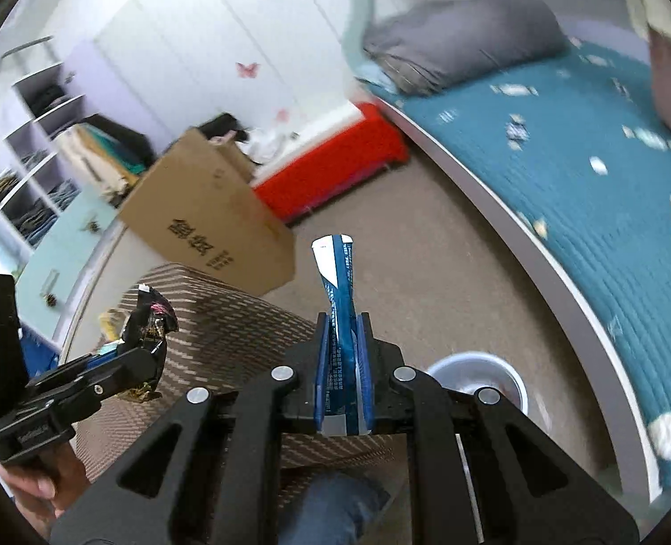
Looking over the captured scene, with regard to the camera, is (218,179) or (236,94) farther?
(236,94)

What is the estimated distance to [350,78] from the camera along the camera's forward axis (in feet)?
4.12

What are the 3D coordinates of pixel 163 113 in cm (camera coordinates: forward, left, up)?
(117.9, 104.0, 91.6)

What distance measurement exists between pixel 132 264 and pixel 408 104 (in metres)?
1.31

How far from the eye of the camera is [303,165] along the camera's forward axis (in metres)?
1.27

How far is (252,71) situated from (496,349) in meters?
1.68

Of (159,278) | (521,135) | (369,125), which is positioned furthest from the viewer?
(369,125)

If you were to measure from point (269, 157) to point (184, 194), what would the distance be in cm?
57.5

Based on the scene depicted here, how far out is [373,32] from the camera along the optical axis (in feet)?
3.20

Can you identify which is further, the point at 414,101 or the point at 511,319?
the point at 414,101

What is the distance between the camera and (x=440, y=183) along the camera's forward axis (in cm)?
115.5

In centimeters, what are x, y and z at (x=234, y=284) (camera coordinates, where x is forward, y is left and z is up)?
(130.1, 50.4, -6.4)

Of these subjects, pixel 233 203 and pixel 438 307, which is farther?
pixel 233 203

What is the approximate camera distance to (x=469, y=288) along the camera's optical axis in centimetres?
83.2

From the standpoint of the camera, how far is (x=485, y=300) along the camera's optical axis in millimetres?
777

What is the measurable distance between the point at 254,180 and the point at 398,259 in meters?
0.84

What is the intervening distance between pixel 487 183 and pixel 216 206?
0.95 metres

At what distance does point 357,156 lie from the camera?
1279mm

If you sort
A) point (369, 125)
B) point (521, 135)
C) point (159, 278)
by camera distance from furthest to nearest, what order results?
point (369, 125), point (521, 135), point (159, 278)

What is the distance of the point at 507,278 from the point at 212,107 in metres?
1.67

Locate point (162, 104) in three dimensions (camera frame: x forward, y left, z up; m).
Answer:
(1.142, 1.033, 0.955)

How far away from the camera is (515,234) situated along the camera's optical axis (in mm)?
469

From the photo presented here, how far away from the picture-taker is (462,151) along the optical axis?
59.0 cm
